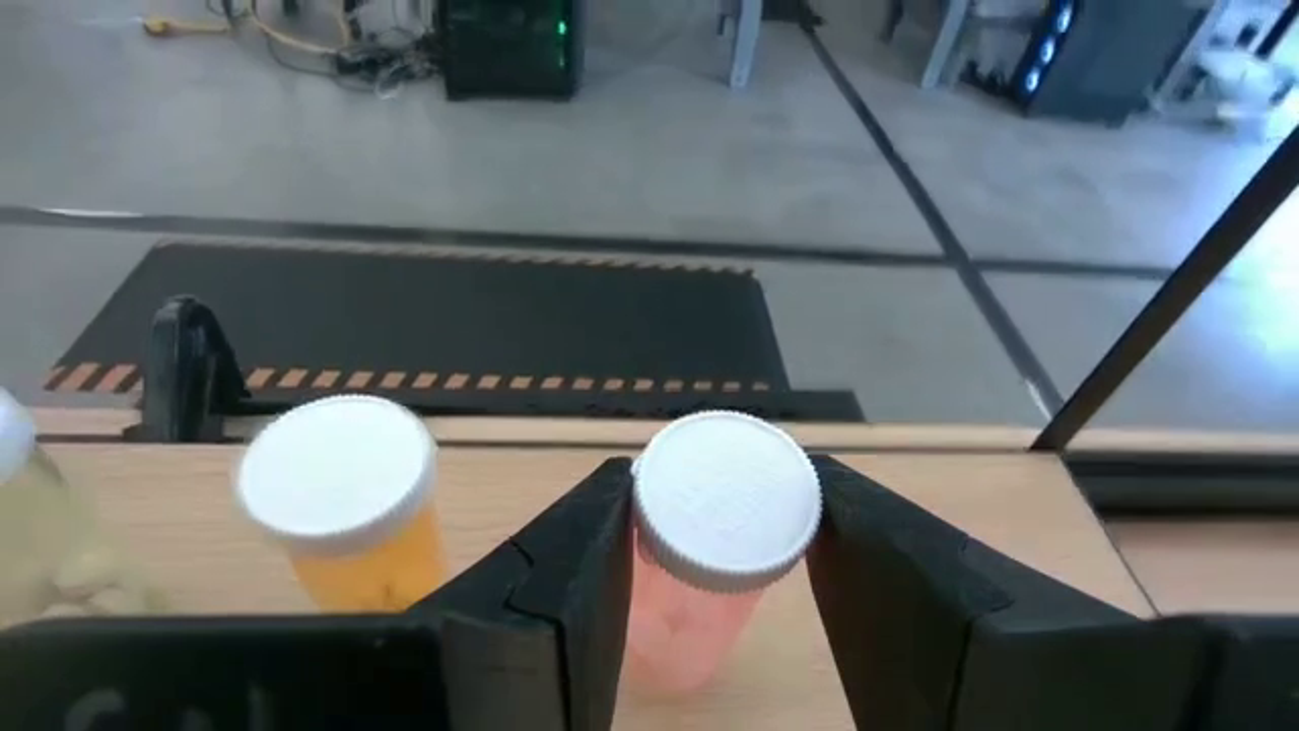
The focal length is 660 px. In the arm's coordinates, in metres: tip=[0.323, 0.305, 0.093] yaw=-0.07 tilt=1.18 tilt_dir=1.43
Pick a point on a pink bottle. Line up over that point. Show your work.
Pink bottle: pixel (727, 488)
Spot straight below the gripper: (717, 486)
Gap right in the image: about -0.003 m
Gap up in the image: about -0.012 m
Image right, in the arm's axes = (cos(yaw), sin(yaw)) = (cos(-0.07), sin(-0.07)) = (0.998, -0.070)
Image up, in the arm's axes = (-sin(yaw), cos(yaw)) = (0.070, 0.998)
Move = gap right * image right + gap up * image up = -0.003 * (0.998, -0.070) + (-0.012) * (0.070, 0.998) = (-0.004, -0.012) m
Target = tip + move = (0.323, 0.305) + (-0.004, -0.012) = (0.319, 0.293) m
Distance to move = sqrt((-0.004)^2 + (-0.012)^2) = 0.013 m
Already lined up (within 0.02 m)? 0.013 < 0.02, so yes
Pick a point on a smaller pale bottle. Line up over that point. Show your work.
Smaller pale bottle: pixel (70, 577)
Spot straight below the gripper: (717, 486)
Gap right in the image: about -0.117 m
Gap up in the image: about -0.003 m
Image right, in the arm's axes = (cos(yaw), sin(yaw)) = (cos(-0.07), sin(-0.07)) = (0.998, -0.070)
Image up, in the arm's axes = (-sin(yaw), cos(yaw)) = (0.070, 0.998)
Move = gap right * image right + gap up * image up = -0.117 * (0.998, -0.070) + (-0.003) * (0.070, 0.998) = (-0.117, 0.005) m
Target = tip + move = (0.323, 0.305) + (-0.117, 0.005) = (0.206, 0.310) m
Distance to move = sqrt((-0.117)^2 + 0.005^2) = 0.117 m
Already lined up (within 0.02 m)? 0.117 >= 0.02, so no
